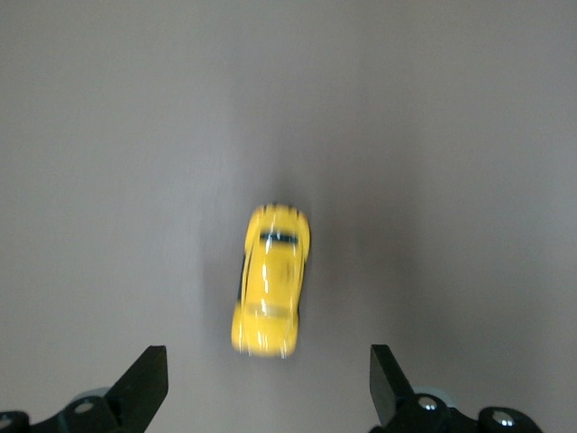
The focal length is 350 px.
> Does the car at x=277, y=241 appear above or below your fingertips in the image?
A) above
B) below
A)
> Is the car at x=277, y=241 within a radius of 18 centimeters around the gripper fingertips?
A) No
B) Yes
B)
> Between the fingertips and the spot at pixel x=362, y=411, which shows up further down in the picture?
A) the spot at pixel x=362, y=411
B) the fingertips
A)
